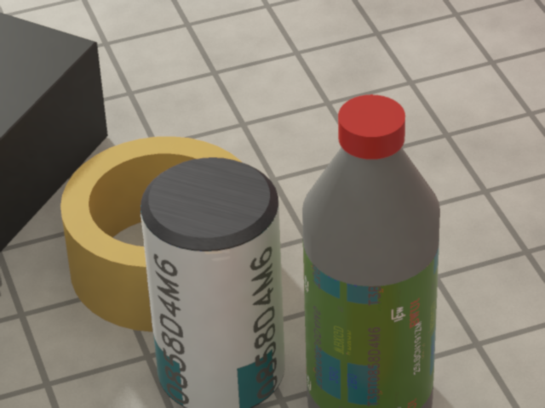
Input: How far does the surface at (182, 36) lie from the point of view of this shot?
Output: About 46.7in.
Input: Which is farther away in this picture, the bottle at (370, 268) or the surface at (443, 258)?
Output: I think the surface at (443, 258).
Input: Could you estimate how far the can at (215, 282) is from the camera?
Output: About 34.5in.
